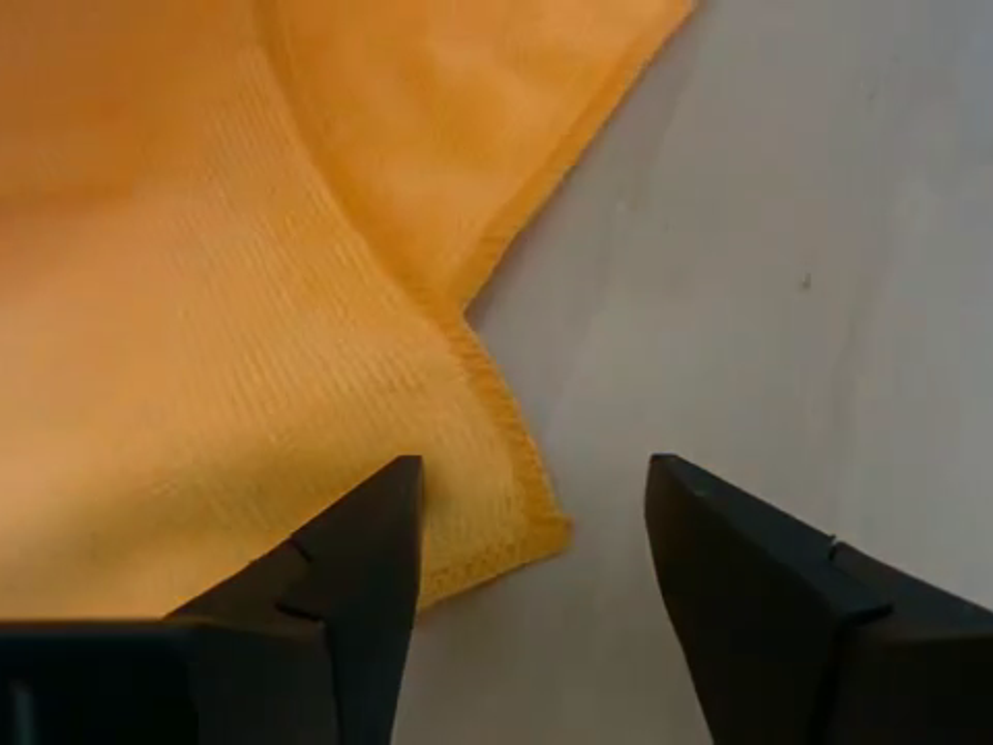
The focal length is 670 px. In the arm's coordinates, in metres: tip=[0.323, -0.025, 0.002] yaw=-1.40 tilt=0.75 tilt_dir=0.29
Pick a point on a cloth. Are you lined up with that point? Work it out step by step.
Cloth: at (139, 340)
Going straight down, the gripper lands at: (532, 506)
Offset right in the image ~ -0.077 m
Offset up in the image ~ 0.035 m
Image right, in the arm's axes = (cos(yaw), sin(yaw)) = (cos(-1.40), sin(-1.40)) = (0.170, -0.985)
Image up, in the arm's axes = (-sin(yaw), cos(yaw)) = (0.985, 0.170)
Move = offset right * image right + offset up * image up = -0.077 * (0.170, -0.985) + 0.035 * (0.985, 0.170) = (0.021, 0.082) m
Goal = tip + move = (0.323, -0.025) + (0.021, 0.082) = (0.344, 0.057) m
Length of the move = sqrt(0.021**2 + 0.082**2) = 0.085 m
Lined up (within 0.02 m)? 0.085 >= 0.02, so no
